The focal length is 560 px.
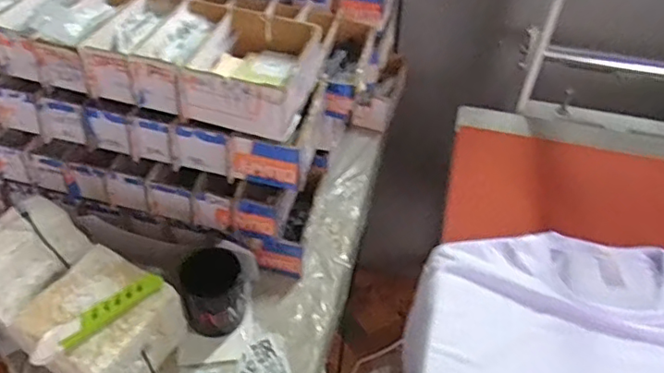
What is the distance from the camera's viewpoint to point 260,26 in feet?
2.54

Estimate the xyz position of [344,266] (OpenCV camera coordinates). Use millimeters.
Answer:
(19, 121, 846)

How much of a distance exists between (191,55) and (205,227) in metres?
0.24

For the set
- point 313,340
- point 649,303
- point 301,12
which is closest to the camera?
point 649,303

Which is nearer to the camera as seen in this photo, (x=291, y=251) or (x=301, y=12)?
(x=291, y=251)

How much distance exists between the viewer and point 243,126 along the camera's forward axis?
0.68m

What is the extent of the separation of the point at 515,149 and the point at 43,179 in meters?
0.70

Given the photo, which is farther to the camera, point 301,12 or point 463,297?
point 301,12

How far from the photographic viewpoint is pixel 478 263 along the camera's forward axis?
2.283ft

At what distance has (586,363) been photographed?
613 mm

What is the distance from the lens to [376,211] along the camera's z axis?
1.55m

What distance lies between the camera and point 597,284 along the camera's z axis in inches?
26.72

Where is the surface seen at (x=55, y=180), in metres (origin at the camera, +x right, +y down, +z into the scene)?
(-0.403, -0.009, 0.803)

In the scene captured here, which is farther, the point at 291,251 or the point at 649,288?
the point at 291,251

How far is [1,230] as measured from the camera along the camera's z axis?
0.68m

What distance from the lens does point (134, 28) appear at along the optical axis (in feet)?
2.39

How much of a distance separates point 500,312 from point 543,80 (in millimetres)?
590

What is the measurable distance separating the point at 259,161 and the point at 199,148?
3.09 inches

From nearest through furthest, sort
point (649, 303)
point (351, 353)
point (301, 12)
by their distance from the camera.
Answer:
point (649, 303)
point (301, 12)
point (351, 353)

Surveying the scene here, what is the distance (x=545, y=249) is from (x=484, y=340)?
16.0 centimetres

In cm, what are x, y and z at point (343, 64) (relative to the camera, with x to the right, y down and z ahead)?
(1.8, -20.0, 92.1)

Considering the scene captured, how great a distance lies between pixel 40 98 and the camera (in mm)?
723

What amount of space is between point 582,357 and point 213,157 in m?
0.49
